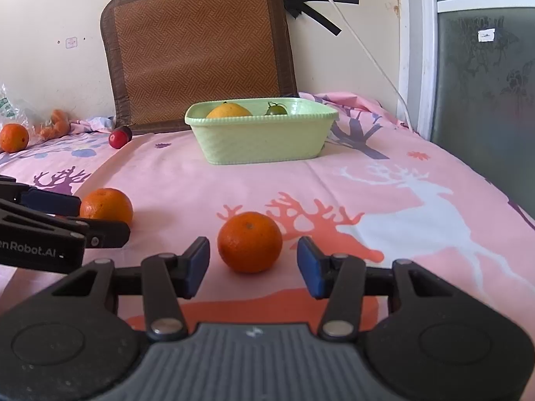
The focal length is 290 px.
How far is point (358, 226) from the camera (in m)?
0.196
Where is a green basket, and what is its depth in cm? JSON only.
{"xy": [263, 142], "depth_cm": 30.1}
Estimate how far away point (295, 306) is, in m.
0.136
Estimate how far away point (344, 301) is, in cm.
6.7
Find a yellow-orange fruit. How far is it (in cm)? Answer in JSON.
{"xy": [229, 110], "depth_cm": 30.3}
